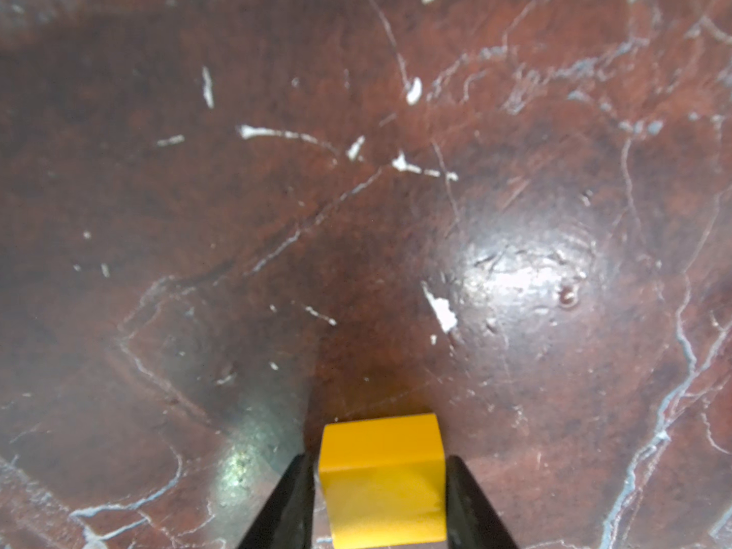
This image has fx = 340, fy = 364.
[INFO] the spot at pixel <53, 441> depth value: 4 inches
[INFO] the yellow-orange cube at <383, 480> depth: 3 inches
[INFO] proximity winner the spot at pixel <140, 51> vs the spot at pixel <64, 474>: the spot at pixel <140, 51>
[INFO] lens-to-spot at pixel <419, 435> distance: 3 inches
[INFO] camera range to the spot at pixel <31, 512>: 4 inches
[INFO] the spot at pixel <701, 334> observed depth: 3 inches
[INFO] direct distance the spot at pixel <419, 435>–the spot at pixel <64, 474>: 4 inches
